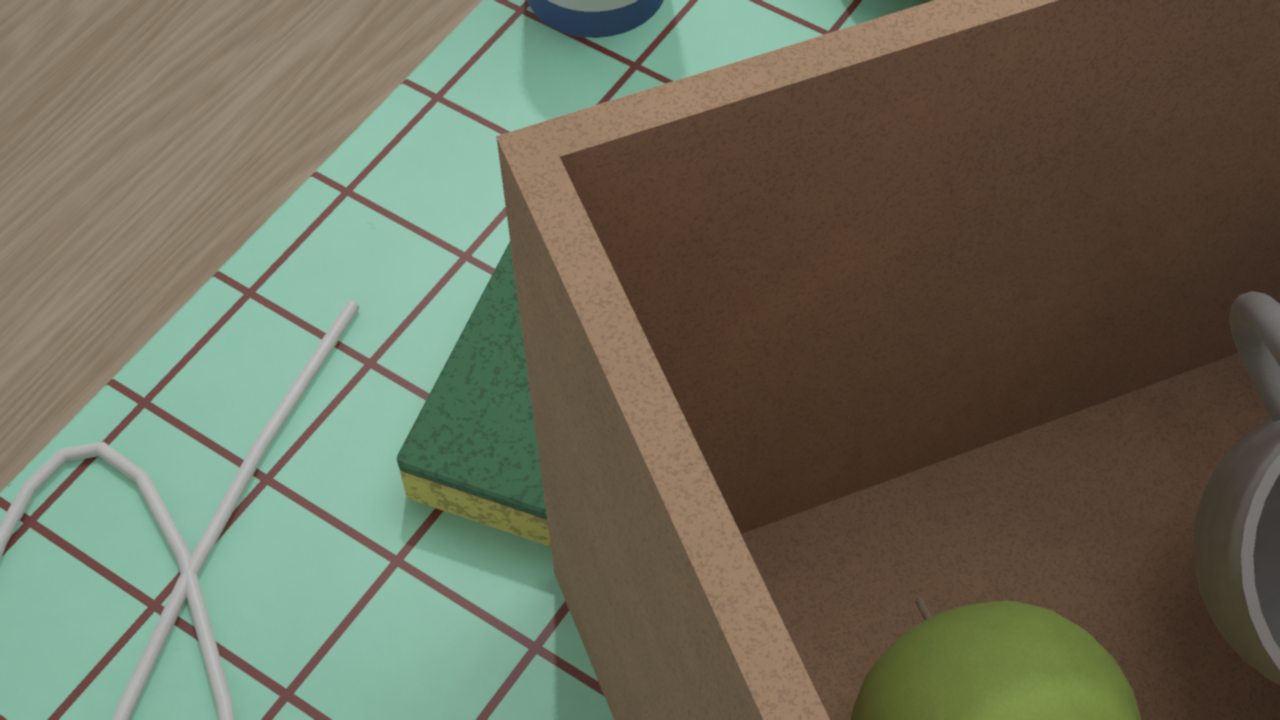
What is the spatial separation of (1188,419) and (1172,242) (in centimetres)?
9.4

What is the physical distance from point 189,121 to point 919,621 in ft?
3.855

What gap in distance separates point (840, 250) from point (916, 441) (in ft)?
0.424

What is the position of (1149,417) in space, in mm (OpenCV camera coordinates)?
(175, 20, 604)

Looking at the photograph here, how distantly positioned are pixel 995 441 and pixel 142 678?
29.2 centimetres

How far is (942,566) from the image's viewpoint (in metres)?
0.574

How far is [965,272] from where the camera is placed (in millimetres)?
500

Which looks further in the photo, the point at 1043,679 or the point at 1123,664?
the point at 1123,664

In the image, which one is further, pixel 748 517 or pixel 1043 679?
pixel 748 517

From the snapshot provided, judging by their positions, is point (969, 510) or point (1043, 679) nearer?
point (1043, 679)

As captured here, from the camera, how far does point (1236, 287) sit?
1.885 ft

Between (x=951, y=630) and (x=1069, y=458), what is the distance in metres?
0.135

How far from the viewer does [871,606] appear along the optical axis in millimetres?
567

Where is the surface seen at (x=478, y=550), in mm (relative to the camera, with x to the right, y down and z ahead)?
(-54, 63, 584)

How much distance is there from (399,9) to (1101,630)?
123.2 cm

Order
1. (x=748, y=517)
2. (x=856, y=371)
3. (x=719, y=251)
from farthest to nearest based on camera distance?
(x=748, y=517) → (x=856, y=371) → (x=719, y=251)

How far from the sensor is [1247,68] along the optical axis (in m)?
0.470

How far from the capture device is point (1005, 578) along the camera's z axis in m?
0.571

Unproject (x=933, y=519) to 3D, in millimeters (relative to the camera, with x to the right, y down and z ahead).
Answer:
(98, 53, 583)

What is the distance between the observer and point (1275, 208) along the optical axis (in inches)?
21.28

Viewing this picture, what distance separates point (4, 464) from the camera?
1.391m

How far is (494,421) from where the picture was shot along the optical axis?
0.581 m

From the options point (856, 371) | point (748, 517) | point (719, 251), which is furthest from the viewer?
point (748, 517)
